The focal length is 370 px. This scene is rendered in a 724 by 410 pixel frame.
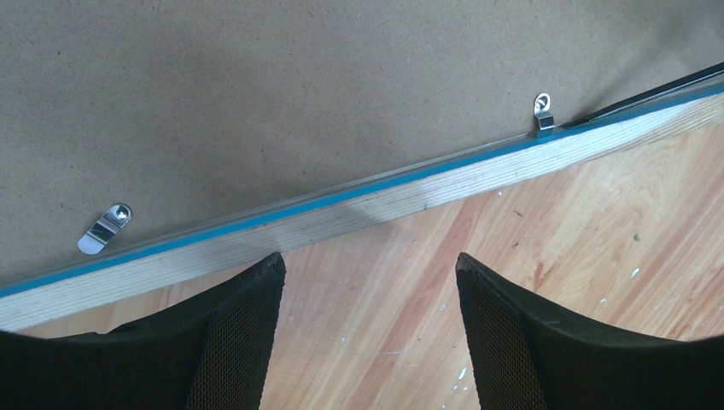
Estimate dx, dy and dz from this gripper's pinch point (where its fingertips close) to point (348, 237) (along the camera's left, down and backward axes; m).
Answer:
(0.009, -0.005, -0.025)

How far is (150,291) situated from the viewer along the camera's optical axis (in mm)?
161

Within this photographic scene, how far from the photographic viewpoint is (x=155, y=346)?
6.1 centimetres

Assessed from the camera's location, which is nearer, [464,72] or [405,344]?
[464,72]

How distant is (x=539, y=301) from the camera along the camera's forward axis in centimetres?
9.2

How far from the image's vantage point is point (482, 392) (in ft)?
0.354

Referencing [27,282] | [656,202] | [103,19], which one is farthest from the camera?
[656,202]

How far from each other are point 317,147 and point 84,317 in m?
0.125

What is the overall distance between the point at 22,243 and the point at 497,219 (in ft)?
0.680

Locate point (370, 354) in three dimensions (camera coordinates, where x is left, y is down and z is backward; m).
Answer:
(-0.001, 0.081, -0.203)

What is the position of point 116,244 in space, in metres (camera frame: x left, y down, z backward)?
(0.102, 0.014, -0.148)

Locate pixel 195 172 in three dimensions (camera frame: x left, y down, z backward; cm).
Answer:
(6.9, -1.4, -14.6)

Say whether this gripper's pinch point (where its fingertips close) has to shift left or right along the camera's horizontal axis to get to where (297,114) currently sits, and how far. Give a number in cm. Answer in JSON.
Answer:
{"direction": "left", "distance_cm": 2.8}

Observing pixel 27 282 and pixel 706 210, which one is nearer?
pixel 27 282

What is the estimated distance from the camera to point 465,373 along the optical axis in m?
0.227

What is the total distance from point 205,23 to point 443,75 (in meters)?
0.094

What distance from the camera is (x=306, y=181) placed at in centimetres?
15.9

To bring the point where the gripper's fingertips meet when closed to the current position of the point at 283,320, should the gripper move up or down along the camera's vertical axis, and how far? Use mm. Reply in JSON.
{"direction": "down", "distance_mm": 37}

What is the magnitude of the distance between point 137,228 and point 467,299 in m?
0.131

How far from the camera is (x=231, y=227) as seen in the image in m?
0.154

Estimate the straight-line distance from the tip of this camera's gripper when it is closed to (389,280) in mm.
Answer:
45

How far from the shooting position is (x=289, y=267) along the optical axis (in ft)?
0.567

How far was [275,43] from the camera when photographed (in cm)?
13.6

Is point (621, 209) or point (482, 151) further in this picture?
point (621, 209)

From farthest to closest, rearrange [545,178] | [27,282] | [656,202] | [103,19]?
1. [656,202]
2. [545,178]
3. [27,282]
4. [103,19]

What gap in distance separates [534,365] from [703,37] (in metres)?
0.206

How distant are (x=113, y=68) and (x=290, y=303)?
12.0cm
